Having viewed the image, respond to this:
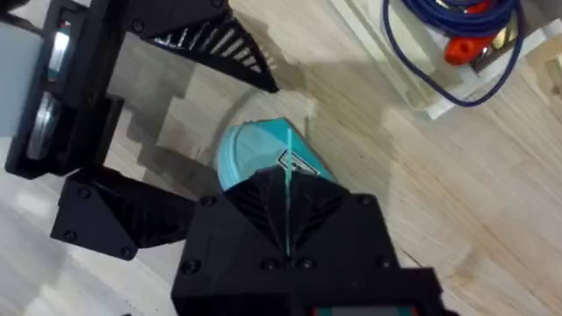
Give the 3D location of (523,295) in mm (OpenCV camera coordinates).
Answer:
(222, 132, 298)

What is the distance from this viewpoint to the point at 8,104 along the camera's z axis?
0.158 m

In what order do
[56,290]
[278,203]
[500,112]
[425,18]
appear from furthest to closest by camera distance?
[56,290] > [500,112] > [425,18] > [278,203]

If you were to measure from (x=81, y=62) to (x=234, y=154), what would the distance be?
0.343ft

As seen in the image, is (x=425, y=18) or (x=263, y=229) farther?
(x=425, y=18)

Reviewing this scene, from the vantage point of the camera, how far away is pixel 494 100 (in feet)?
0.902

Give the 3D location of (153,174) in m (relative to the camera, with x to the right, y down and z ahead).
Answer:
(-0.127, 0.020, 0.308)

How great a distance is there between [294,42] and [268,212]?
174 mm

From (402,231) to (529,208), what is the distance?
0.112m

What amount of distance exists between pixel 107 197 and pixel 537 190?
1.131 feet

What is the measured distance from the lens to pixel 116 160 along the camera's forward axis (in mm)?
309

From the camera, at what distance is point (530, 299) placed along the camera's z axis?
0.298m

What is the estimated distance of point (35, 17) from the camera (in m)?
0.294

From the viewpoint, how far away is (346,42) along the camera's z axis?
0.277m

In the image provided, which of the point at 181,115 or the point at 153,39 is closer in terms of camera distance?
the point at 153,39

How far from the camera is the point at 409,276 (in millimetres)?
107

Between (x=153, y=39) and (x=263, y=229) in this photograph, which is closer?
(x=263, y=229)

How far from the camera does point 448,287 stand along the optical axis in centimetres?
30.2

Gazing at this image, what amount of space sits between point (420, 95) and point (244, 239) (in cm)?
18.3

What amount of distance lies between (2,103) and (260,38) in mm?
188

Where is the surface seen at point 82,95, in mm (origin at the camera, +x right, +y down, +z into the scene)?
(-109, -31, 172)

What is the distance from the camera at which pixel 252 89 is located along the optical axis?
28.9 centimetres

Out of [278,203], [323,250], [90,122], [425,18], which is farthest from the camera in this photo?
[425,18]
